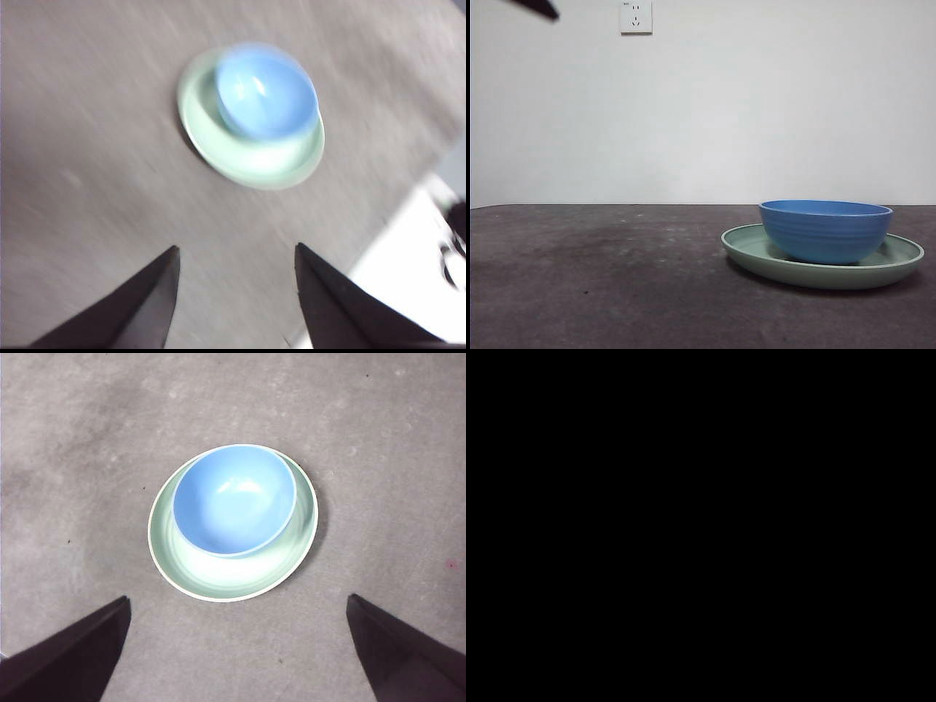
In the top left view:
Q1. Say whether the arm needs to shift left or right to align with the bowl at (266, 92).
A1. right

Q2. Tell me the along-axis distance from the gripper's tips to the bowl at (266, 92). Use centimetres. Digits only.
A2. 37.2

